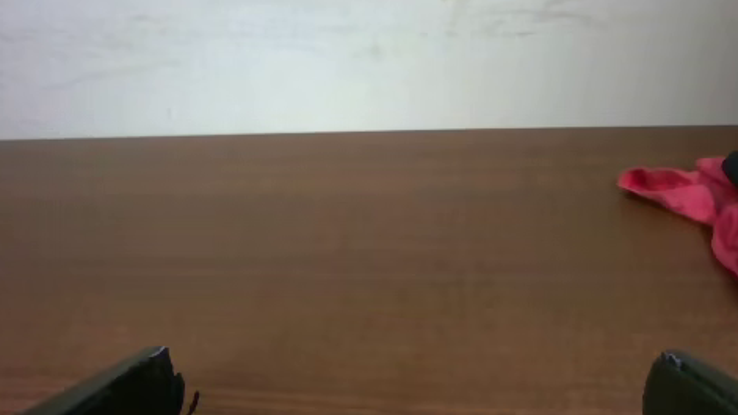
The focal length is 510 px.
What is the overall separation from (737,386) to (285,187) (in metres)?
0.475

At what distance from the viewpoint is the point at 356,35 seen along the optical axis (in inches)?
22.24

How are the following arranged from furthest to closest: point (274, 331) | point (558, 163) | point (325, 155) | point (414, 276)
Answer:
point (325, 155) > point (558, 163) > point (414, 276) > point (274, 331)

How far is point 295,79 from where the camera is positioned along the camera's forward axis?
1.972ft

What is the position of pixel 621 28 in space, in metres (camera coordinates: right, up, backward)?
(0.274, 0.194, -0.521)

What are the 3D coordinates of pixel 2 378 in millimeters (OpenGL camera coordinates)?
(-229, -107, -341)

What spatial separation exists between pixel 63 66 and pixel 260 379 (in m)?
0.513

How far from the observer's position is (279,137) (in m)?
0.631

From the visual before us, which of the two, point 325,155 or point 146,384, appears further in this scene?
point 325,155

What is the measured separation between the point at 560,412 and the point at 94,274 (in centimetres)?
36.2

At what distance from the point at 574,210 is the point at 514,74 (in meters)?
0.197

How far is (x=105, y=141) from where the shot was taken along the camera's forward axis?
66.5 cm

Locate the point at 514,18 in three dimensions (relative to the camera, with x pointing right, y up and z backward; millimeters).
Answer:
(158, 205, -531)

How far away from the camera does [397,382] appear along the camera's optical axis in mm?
306

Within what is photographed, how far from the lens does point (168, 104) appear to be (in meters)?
0.639

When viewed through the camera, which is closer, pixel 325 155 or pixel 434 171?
pixel 434 171

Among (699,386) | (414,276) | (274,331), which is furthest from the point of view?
(414,276)

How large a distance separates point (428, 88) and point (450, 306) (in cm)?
31.0

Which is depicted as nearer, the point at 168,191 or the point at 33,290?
the point at 33,290

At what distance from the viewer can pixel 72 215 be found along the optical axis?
512 millimetres

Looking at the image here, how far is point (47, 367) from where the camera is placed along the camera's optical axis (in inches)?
13.62

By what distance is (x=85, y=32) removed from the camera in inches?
23.82

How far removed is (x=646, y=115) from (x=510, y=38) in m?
0.189
